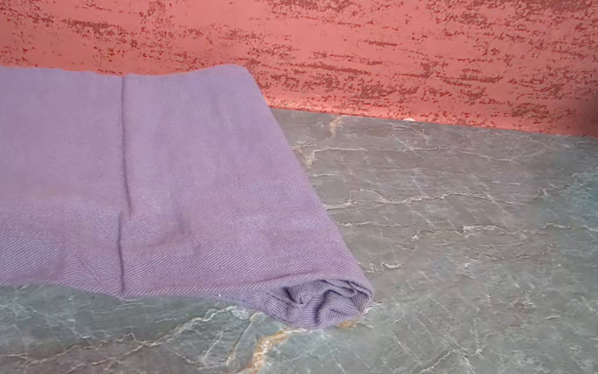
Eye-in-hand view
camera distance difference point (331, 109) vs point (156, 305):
27.7 centimetres
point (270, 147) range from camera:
32.8 centimetres
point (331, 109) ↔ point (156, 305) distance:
33.8 centimetres
